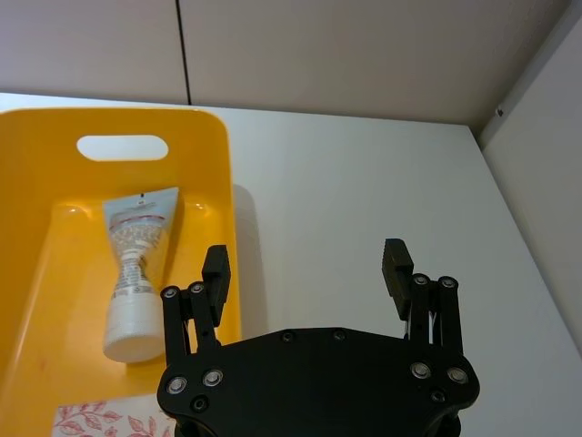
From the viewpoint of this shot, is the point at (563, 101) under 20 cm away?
no
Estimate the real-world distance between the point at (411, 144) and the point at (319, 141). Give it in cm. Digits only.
14.0
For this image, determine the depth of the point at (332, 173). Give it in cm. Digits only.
46.5
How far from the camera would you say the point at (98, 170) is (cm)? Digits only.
36.5
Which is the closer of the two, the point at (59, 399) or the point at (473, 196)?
point at (59, 399)
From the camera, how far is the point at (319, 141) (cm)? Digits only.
49.7
